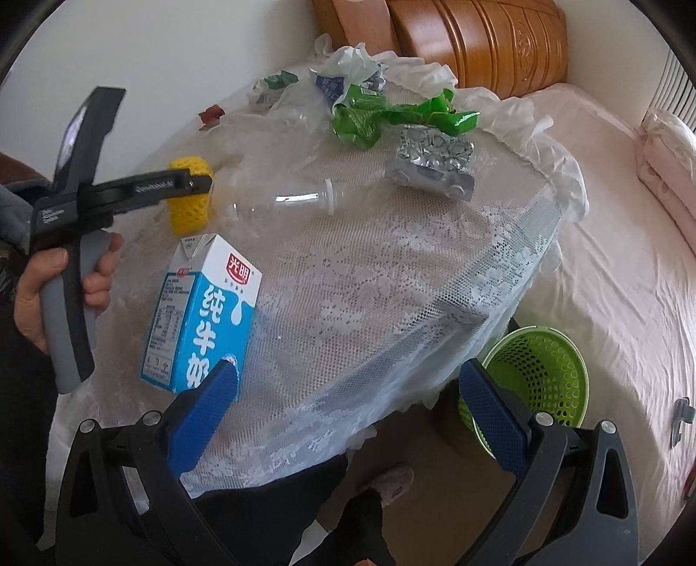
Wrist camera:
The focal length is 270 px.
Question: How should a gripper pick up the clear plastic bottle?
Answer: Gently around its middle, without squeezing hard.

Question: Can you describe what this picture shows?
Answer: A wide-angle view shows a lace-covered table with a milk carton, a clear plastic bottle and crumpled wrappers on it, next to a bed and a green basket, while a hand holds a grey and black device at the left.

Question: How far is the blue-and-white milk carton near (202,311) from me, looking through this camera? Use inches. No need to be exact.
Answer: 6

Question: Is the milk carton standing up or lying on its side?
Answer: The milk carton is standing upright.

